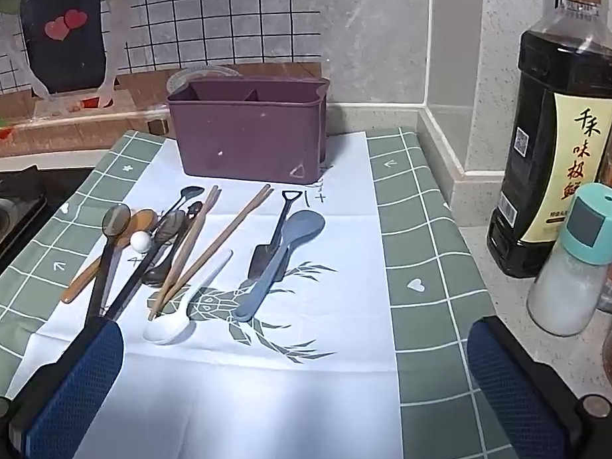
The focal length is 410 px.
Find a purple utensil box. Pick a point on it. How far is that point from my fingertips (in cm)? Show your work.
Where the fingertips would meet: at (299, 312), depth ≈ 12.9 cm
Purple utensil box: at (251, 128), depth ≈ 46.0 cm
Ahead = object depth - fingertip depth = 46.0 - 12.9 = 33.1 cm
Right of the fingertips ≈ -5.2 cm
Down from the fingertips ≈ -11.8 cm
Straight-line distance = √(ahead² + right² + down²) = √(33.1² + (-5.2)² + (-11.8)²) = 35.5 cm
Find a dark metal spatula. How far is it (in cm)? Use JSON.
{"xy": [262, 254], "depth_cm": 38.1}
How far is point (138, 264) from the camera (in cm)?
37.9
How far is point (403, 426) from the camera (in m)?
0.224
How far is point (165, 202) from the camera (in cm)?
46.6
